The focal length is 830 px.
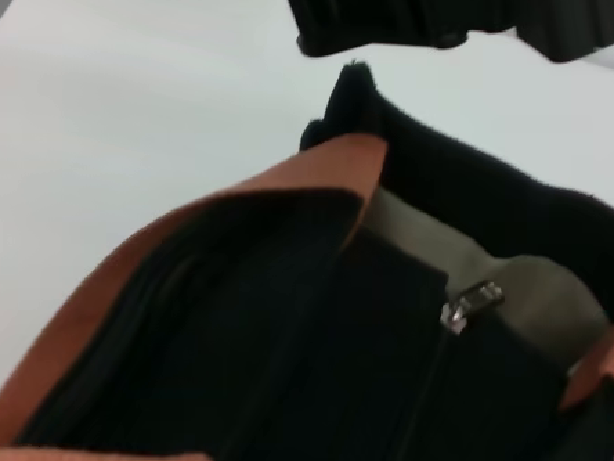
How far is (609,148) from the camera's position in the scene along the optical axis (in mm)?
712

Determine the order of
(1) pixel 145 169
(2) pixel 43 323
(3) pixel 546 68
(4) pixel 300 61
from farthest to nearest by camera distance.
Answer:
(3) pixel 546 68
(4) pixel 300 61
(1) pixel 145 169
(2) pixel 43 323

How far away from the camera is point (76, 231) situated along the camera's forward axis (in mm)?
461

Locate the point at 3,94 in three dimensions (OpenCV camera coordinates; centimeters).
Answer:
(-18.6, -8.3, 52.2)

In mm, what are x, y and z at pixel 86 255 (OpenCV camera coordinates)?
(-117, 13, 453)

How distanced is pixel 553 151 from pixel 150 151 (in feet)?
1.112

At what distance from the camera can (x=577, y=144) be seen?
0.702 meters

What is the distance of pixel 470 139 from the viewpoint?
0.654m

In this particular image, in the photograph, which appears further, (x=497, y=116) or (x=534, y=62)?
(x=534, y=62)

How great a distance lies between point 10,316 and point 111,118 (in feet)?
0.555

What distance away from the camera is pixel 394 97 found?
0.664 m

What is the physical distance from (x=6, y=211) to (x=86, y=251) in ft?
0.158

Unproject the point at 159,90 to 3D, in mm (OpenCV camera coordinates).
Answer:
(-101, -96, 574)

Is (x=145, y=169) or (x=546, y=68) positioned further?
(x=546, y=68)

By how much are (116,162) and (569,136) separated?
392 mm

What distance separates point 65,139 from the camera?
510 mm

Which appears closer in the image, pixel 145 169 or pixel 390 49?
pixel 145 169

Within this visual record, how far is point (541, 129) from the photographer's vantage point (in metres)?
0.699

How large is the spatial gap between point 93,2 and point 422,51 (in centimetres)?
28.1

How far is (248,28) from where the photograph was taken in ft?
2.190

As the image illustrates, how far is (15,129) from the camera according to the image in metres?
0.503

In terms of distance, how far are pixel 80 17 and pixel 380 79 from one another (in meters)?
0.235

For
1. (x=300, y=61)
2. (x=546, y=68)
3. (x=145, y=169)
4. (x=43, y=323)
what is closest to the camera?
(x=43, y=323)
